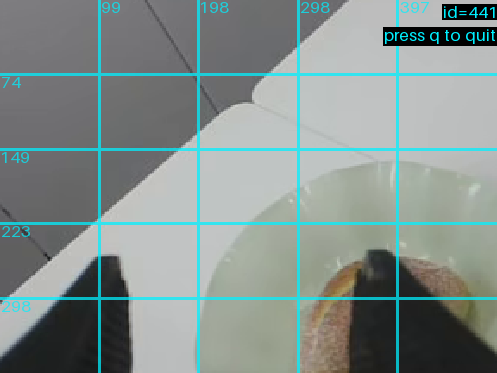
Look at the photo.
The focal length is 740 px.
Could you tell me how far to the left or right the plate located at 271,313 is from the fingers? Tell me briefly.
1.2 inches to the right to line up with the plate located at 271,313.

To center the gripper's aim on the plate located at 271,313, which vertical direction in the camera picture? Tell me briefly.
It's down.

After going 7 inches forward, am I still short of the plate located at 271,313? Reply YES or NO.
YES.

